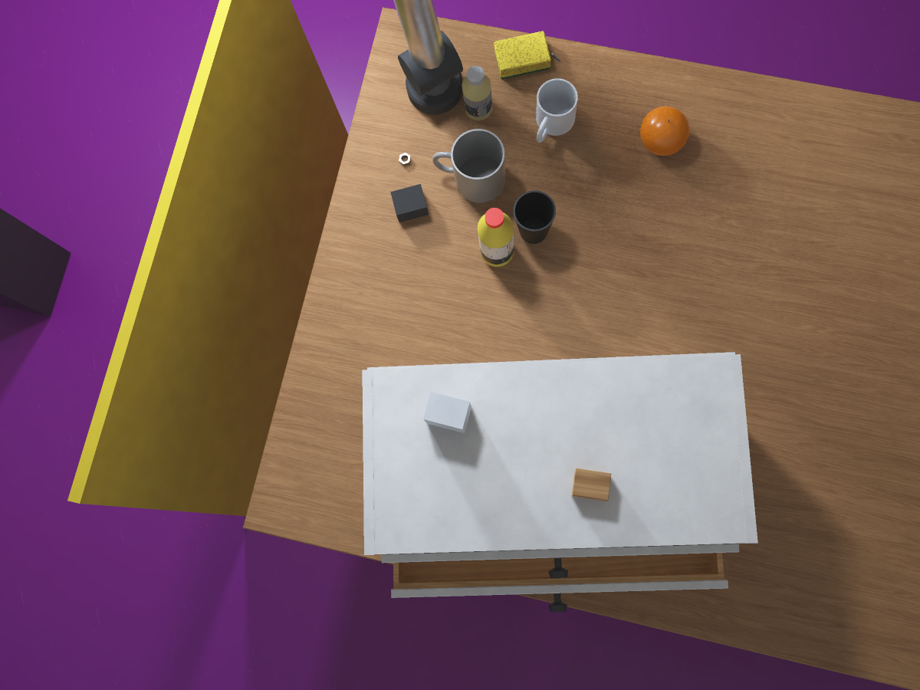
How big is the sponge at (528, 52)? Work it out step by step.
Real span ≈ 9.2 cm
Opposite edges: (497, 60), (547, 49)
Span in the image = √((547 − 497)² + (60 − 49)²) = 51 px
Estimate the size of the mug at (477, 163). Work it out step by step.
Real span ≈ 11.7 cm
Opposite edges: (456, 140), (501, 190)
Span in the image = √((501 − 456)² + (190 − 140)²) = 67 px
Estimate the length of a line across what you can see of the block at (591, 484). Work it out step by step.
Real span ≈ 4.8 cm
Opposite edges: (573, 482), (609, 487)
Span in the image = √((609 − 573)² + (487 − 482)²) = 36 px
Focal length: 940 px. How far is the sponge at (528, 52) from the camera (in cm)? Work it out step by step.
Distance from the camera = focal length × real span ÷ span in the image = 940 × 9.2 ÷ 51 = 169.6 cm
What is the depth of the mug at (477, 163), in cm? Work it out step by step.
Distance from the camera = focal length × real span ÷ span in the image = 940 × 11.7 ÷ 67 = 164.1 cm
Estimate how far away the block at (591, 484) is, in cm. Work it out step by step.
Distance from the camera = focal length × real span ÷ span in the image = 940 × 4.8 ÷ 36 = 125.3 cm
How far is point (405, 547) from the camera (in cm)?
129.1
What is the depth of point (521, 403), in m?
1.320
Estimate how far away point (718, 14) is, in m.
2.533
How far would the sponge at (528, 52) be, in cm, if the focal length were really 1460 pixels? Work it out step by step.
Distance from the camera = focal length × real span ÷ span in the image = 1460 × 9.2 ÷ 51 = 263.4 cm
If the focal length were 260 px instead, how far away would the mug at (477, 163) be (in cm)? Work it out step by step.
Distance from the camera = focal length × real span ÷ span in the image = 260 × 11.7 ÷ 67 = 45.4 cm
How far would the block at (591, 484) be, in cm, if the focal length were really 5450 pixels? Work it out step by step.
Distance from the camera = focal length × real span ÷ span in the image = 5450 × 4.8 ÷ 36 = 726.7 cm
